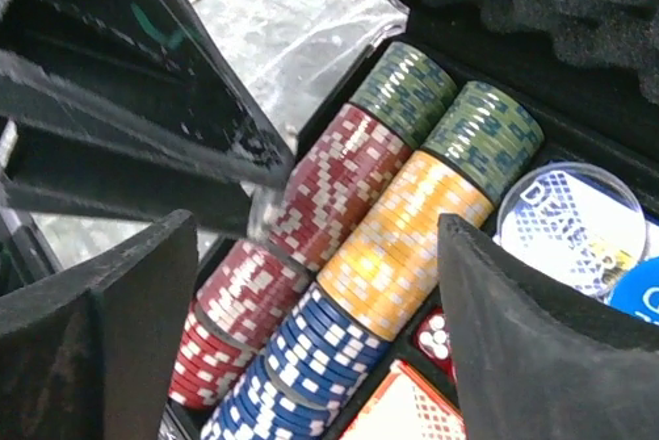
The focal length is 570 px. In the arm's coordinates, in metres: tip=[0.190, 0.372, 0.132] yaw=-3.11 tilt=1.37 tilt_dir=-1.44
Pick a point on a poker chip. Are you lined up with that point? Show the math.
Poker chip: pixel (348, 168)
Spot straight below the gripper: (422, 293)
Offset right in the picture ~ -0.026 m
Offset up in the picture ~ 0.053 m
Picture right, in the arm's axes = (cos(yaw), sin(yaw)) = (cos(-3.11), sin(-3.11)) = (-1.000, -0.032)
Picture up, in the arm's axes = (-sin(yaw), cos(yaw)) = (0.032, -1.000)
Move = offset right * picture right + offset up * picture up = -0.026 * (-1.000, -0.032) + 0.053 * (0.032, -1.000) = (0.028, -0.052) m
Goal = tip + move = (0.190, 0.372) + (0.028, -0.052) = (0.218, 0.320) m
Distance to move = sqrt(0.028**2 + (-0.052)**2) = 0.059 m
Lined up (within 0.02 m)? 0.059 >= 0.02, so no
